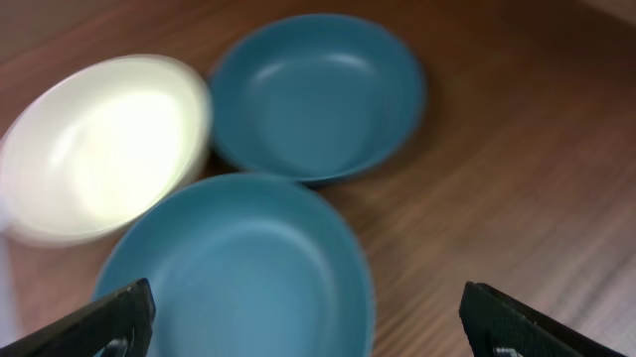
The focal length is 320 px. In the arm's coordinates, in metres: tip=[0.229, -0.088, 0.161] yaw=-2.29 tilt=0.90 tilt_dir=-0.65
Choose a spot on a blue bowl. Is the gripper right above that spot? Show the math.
Blue bowl: at (243, 251)
Going straight down, the gripper lands at: (334, 323)
Error right in the image ≈ -0.079 m
Error up in the image ≈ 0.058 m
Image right, in the arm's axes = (cos(yaw), sin(yaw)) = (cos(-2.29), sin(-2.29)) = (-0.659, -0.752)
Image up, in the arm's axes = (-sin(yaw), cos(yaw)) = (0.752, -0.659)
Move = error right × image right + error up × image up = -0.079 × (-0.659, -0.752) + 0.058 × (0.752, -0.659) = (0.096, 0.021) m
Goal = tip + move = (0.229, -0.088) + (0.096, 0.021) = (0.325, -0.067) m
Distance to move = √(0.096² + 0.021²) = 0.098 m
Lined up (within 0.02 m)? 0.098 ≥ 0.02, so no
